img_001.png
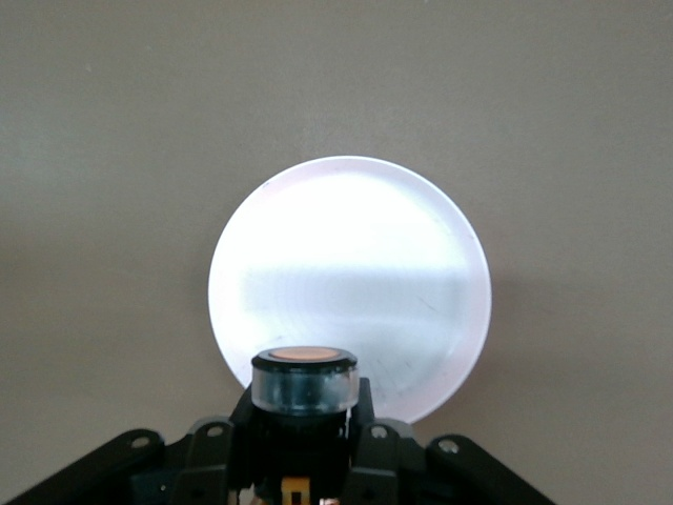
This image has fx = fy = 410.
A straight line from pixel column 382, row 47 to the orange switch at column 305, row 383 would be 0.23 m long.
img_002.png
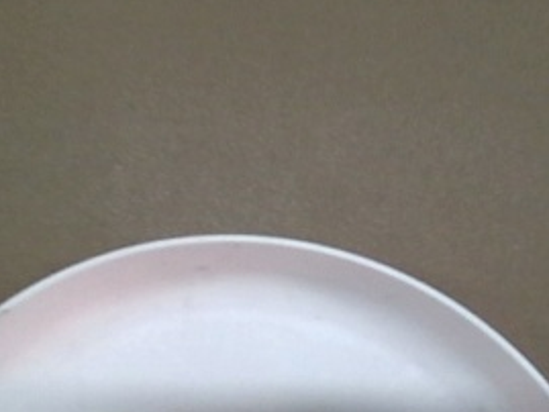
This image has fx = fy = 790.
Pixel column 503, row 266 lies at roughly 0.19 m from the camera.
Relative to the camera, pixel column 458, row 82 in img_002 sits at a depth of 0.20 m.
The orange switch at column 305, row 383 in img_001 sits 0.13 m from the camera.
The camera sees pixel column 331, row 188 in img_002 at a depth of 0.20 m.
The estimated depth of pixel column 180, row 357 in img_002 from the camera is 0.18 m.
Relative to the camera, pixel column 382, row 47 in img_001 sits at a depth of 0.26 m.
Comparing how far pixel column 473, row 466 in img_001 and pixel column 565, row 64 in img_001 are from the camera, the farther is pixel column 565, row 64 in img_001.
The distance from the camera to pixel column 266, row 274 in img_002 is 0.18 m.
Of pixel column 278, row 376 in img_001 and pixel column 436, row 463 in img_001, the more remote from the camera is pixel column 278, row 376 in img_001.
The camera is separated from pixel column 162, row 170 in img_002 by 0.20 m.
